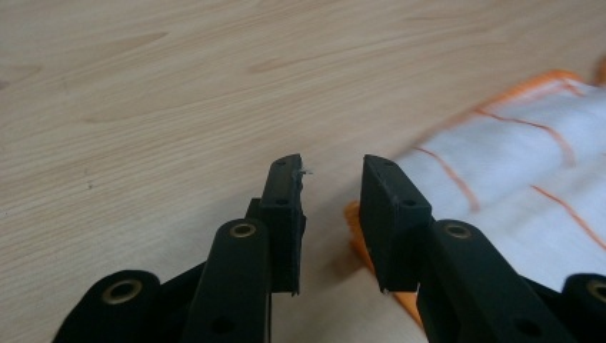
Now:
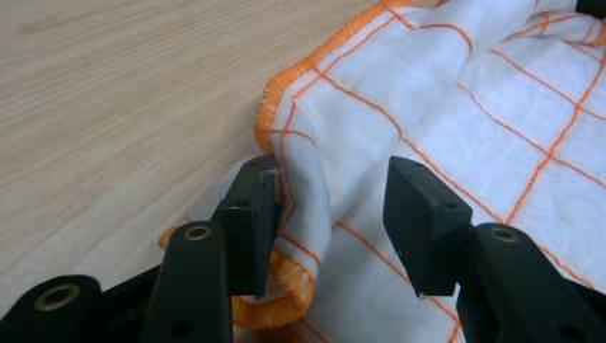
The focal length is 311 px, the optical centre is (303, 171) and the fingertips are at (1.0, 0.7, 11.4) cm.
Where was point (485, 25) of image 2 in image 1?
out of view
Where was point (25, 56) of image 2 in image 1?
[253, 90]
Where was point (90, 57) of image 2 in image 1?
[298, 96]
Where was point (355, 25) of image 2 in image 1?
[523, 86]
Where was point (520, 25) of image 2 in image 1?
out of view
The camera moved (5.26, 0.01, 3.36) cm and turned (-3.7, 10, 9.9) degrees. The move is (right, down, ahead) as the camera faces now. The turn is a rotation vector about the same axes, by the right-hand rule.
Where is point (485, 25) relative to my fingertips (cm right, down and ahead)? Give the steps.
Match in image 1: out of view, so can't triangulate
Depth by eye ≈ 15.1 cm
Right of the camera = (x − centre x) × depth / focal length = (485 − 303) × 15.1 / 311 = 8.8 cm
Down from the camera = (y − centre y) × depth / focal length = (25 − 171) × 15.1 / 311 = -7.1 cm
From the fingertips = (right, down, depth) − fingertips = (8.8, -7.1, 15.1) − (1.0, 0.7, 11.4) = (7.8, -7.8, 3.7) cm
Is that point where the fingertips would close? no
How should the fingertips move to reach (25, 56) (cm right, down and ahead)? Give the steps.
Match in image 1: (253, 90)
Lens distortion: small
Without the rotation = (253, 90) rotated by (3.7, -10, -9.9) degrees = (178, 79)
Shift in x = 178 − 25 = 153 px
Pixels from centre = 178 − 303 = -125 px
Depth = (focal length × move right − pixels from centre × move ahead) / shift = (311 × 5.26 − (-125) × 3.36) / 153 = (1635.86 − (-420)) / 153 = 2055.86 / 153 = 13.4 cm
Right of the camera ≈ -12.1 cm
Down from the camera ≈ -5.1 cm
From the fingertips = (right, down, depth) − fingertips = (-12.1, -5.1, 13.4) − (1.0, 0.7, 11.4) = (-13.1, -5.8, 2.0) cm
Is that point where the fingertips would close? no
